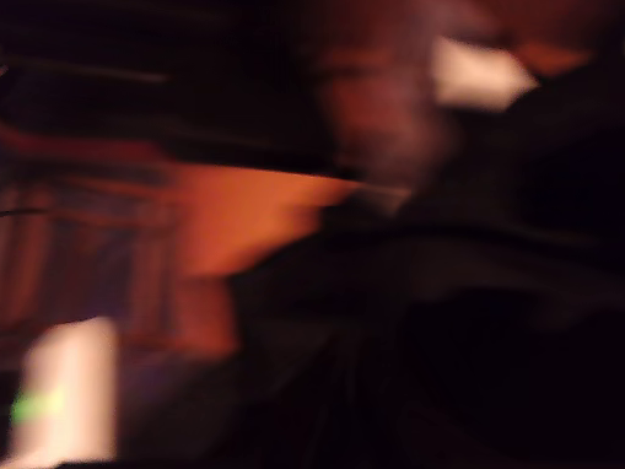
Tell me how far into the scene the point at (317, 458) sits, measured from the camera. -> 88 mm or so.
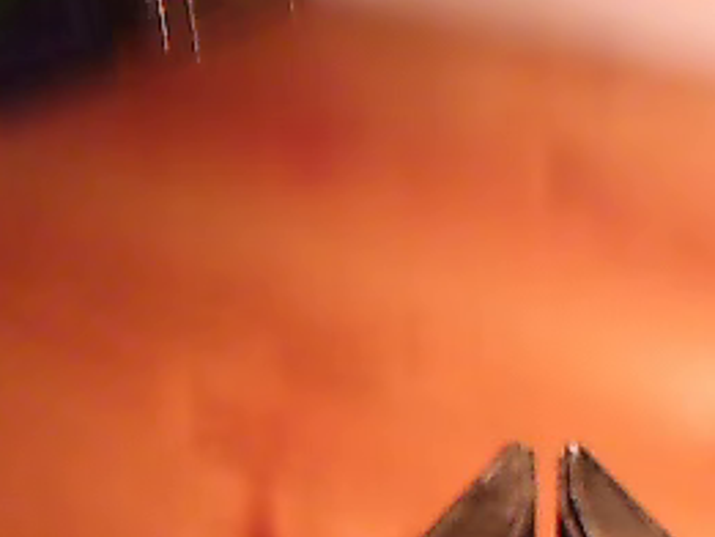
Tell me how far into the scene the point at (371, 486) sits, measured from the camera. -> 485 mm or so.
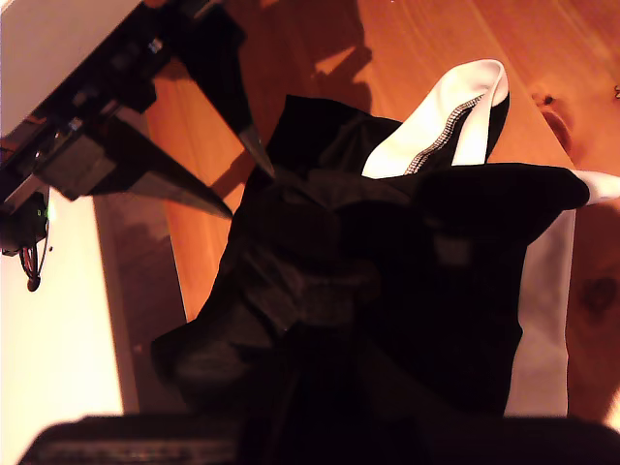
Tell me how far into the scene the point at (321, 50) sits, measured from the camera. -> 397 mm or so.
